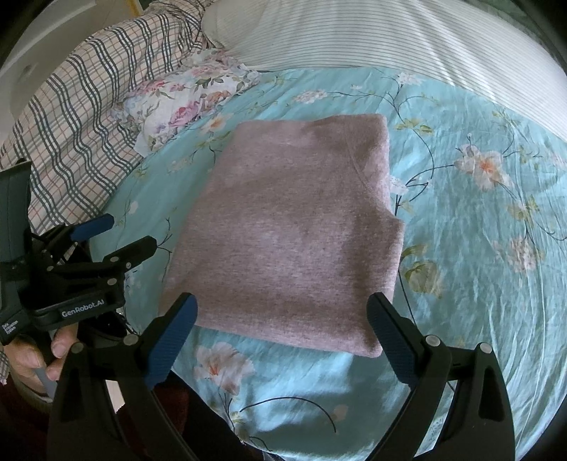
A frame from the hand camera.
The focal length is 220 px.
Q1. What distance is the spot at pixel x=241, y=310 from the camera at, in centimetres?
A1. 16.7

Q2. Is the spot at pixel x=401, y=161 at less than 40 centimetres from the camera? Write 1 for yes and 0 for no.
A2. 1

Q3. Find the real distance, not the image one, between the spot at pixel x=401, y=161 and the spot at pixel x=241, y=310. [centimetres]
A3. 27.3

